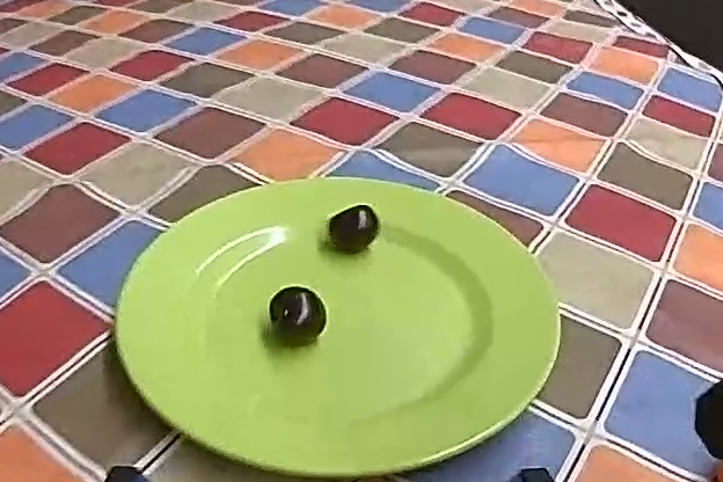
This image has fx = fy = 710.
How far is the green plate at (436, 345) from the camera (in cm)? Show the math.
Physical span ≈ 21.5 cm
Edge pixels: (115, 327), (557, 327)
Apparent span = 557 - 115 = 442 px
Depth = focal length · physical span / apparent span = 710 · 21.5 / 442 = 34.5 cm
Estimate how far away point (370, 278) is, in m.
0.389
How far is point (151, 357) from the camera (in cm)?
32.3
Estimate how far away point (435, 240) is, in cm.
40.3
